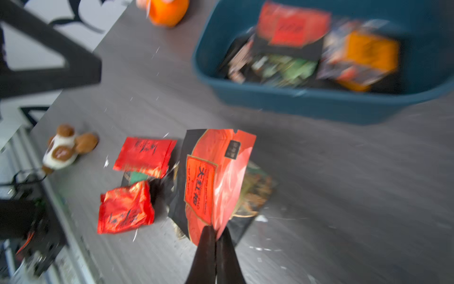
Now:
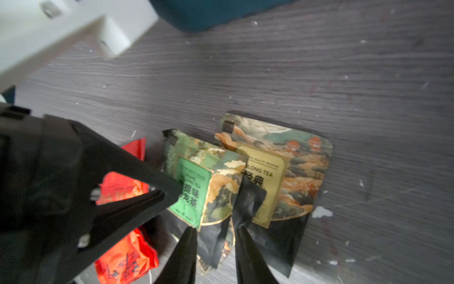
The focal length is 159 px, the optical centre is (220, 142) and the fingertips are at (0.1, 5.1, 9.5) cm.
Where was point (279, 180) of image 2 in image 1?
[244, 193]
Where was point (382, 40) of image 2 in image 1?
[309, 145]
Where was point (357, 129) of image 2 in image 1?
[289, 180]
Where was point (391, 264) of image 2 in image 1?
[285, 255]
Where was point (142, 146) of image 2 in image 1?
[171, 146]
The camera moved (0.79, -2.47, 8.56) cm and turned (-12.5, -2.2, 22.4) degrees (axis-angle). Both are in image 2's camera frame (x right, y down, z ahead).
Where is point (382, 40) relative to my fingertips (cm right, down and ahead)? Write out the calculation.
Same point in image 1: (309, 145)
Lens distortion: small
Corrected for the turn = (309, 145) rotated by (12.5, 2.2, -22.4) degrees = (308, 72)
Parallax in x = 308 - 382 = -74 px
Pixels from centre = 308 - 220 = 88 px
Depth = (focal length * move right - pixels from centre * move ahead) / parallax = (159 * 0.79 - 88 * 8.56) / (-74) = (125.61 - 753.28) / (-74) = -627.67 / (-74) = 8.5 cm
Right of the camera ≈ 8.7 cm
Down from the camera ≈ -5.1 cm
From the fingertips = (right, down, depth) - fingertips = (8.7, -5.1, 8.5) - (0.1, 5.1, 9.5) = (8.6, -10.2, -1.0) cm
Between the fingers? no
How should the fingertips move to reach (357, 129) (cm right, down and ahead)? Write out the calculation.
Same point in image 1: (289, 180)
Lens distortion: small
Corrected for the turn = (289, 180) rotated by (12.5, 2.2, -22.4) degrees = (298, 115)
Parallax in x = 298 - 357 = -59 px
Pixels from centre = 298 - 220 = 78 px
Depth = (focal length * move right - pixels from centre * move ahead) / parallax = (159 * 0.79 - 78 * 8.56) / (-59) = (125.61 - 667.68) / (-59) = -542.07 / (-59) = 9.2 cm
Right of the camera = (x - centre x) * depth / focal length = (357 - 220) * 9.2 / 159 = 7.9 cm
Down from the camera = (y - centre y) * depth / focal length = (129 - 142) * 9.2 / 159 = -0.8 cm
From the fingertips = (right, down, depth) - fingertips = (7.9, -0.8, 9.2) - (0.1, 5.1, 9.5) = (7.8, -5.9, -0.3) cm
Between the fingers? no
